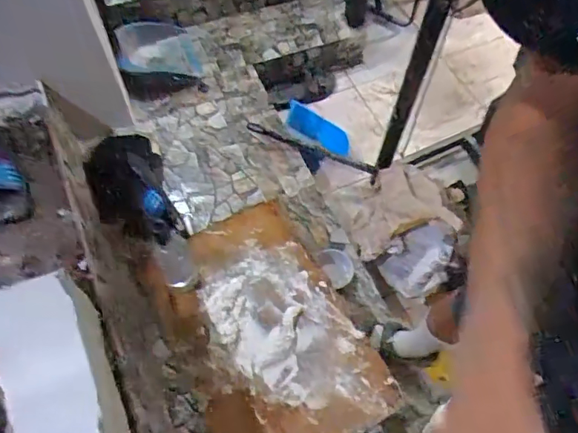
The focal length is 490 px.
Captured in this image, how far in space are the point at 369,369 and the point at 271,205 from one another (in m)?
0.522

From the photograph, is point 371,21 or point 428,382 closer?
point 428,382

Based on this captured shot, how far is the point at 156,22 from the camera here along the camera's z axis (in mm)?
1715

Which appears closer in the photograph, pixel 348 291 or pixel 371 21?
pixel 348 291

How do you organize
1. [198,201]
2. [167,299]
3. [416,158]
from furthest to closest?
[416,158] → [198,201] → [167,299]

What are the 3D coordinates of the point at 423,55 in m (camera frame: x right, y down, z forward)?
(0.318, -0.382, 1.160)

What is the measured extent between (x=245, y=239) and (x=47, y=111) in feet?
1.905

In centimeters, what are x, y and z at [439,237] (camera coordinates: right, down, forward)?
(41.0, 5.8, 133.6)

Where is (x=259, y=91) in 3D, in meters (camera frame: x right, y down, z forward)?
(-0.108, -0.453, 1.763)

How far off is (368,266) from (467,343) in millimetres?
327

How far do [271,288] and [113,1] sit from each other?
120.0cm

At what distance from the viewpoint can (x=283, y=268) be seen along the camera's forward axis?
1224mm

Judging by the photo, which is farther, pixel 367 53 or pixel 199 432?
pixel 367 53

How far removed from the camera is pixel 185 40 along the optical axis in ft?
5.802

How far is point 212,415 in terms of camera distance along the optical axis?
3.394 ft

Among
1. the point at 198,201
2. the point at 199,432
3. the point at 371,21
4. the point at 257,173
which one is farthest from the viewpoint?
the point at 371,21

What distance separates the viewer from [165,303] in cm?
110.8

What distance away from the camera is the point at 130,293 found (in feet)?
3.528

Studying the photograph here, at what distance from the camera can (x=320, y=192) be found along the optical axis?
155.6cm

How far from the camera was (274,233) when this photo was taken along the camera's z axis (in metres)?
1.298

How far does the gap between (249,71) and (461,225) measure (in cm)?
95.5

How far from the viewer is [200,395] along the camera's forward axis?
1047mm

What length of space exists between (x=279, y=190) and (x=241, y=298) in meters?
0.419
